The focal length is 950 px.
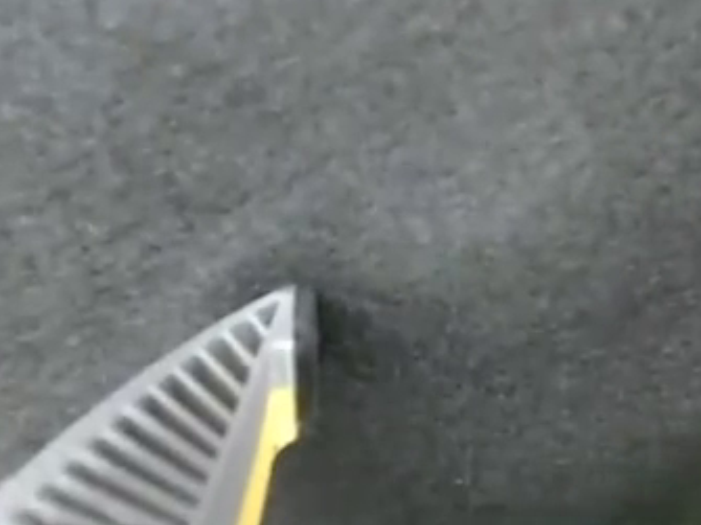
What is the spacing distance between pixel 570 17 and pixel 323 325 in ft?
0.19

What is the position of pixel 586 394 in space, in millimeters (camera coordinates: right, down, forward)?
(37, 20, 151)

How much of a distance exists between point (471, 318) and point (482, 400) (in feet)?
0.05

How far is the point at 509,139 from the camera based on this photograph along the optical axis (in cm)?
13.5

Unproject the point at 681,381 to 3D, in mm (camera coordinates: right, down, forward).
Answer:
(51, 18, 150)

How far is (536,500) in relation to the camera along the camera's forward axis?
0.16m

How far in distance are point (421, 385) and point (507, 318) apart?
0.02 meters

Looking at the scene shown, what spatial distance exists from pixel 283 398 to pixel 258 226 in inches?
1.01

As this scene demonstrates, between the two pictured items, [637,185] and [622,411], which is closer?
[637,185]

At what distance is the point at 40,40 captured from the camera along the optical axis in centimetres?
13.2

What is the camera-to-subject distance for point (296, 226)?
14.4 centimetres

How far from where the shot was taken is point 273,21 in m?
0.13

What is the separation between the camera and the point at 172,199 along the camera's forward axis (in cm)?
14.3

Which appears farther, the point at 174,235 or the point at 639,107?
the point at 174,235

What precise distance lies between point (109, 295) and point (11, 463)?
3.7 cm

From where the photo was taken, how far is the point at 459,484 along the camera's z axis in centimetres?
15.9

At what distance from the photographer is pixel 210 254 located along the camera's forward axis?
0.480ft

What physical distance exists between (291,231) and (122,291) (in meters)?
0.03

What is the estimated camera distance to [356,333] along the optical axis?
14.9 cm

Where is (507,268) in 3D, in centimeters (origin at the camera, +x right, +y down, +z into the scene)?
(2.3, 0.1, 14.2)
